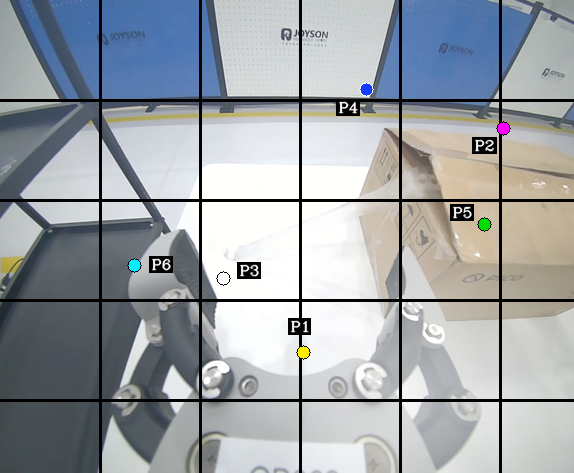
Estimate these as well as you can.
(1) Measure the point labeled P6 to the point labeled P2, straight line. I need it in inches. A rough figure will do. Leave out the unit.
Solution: 139
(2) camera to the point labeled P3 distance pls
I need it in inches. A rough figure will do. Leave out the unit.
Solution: 13
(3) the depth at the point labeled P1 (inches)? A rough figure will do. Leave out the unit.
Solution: 11
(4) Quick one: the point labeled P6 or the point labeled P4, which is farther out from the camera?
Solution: point labeled P4
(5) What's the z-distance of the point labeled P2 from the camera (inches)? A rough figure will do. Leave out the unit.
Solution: 87
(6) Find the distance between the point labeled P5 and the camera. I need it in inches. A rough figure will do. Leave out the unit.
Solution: 7
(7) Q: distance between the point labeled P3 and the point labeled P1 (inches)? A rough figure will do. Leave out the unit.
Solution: 6
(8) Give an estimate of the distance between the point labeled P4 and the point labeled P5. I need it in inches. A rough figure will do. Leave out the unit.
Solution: 99
